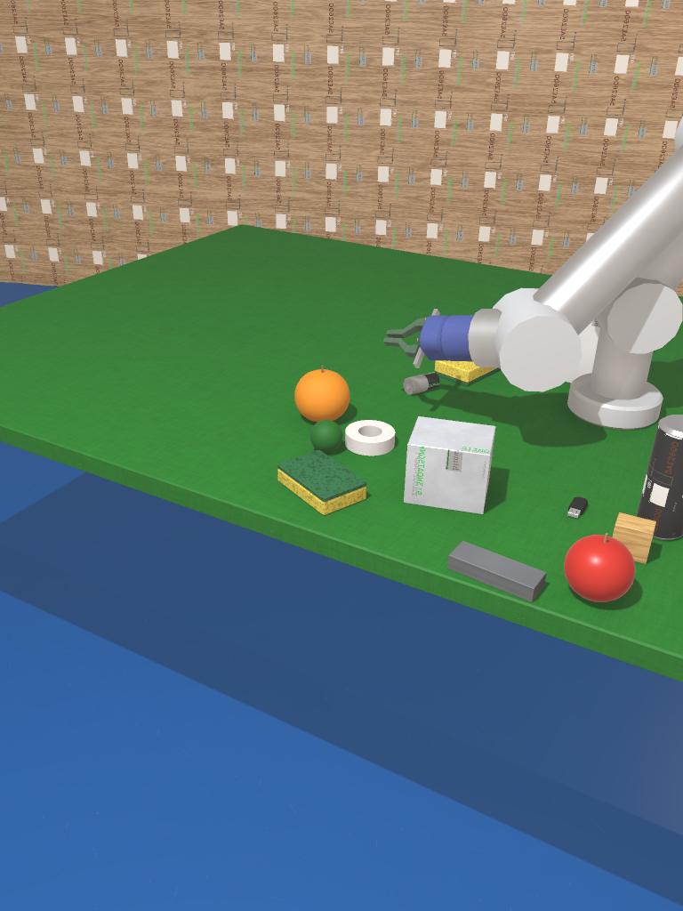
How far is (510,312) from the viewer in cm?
100.0

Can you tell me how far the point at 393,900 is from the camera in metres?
1.259

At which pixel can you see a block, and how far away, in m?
(635, 535), 0.858 m

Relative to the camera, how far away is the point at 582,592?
793mm

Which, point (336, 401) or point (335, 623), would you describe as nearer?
point (336, 401)

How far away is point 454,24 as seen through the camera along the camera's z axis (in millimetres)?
3063

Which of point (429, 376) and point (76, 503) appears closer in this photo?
point (429, 376)

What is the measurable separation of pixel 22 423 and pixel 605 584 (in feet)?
2.594

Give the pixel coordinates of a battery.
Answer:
(421, 382)

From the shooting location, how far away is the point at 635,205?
99.2cm

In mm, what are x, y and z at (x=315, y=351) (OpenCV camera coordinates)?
(-44, -175, 1375)

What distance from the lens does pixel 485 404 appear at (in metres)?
1.208

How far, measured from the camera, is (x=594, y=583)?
0.780 meters

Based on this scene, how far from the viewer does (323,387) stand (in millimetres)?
1101

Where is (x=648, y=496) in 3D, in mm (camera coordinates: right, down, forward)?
(338, 45, 896)

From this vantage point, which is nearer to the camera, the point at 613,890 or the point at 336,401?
the point at 336,401

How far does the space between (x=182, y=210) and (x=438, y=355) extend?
279.9cm

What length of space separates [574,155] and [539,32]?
0.467 metres

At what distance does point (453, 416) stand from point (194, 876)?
82.9cm
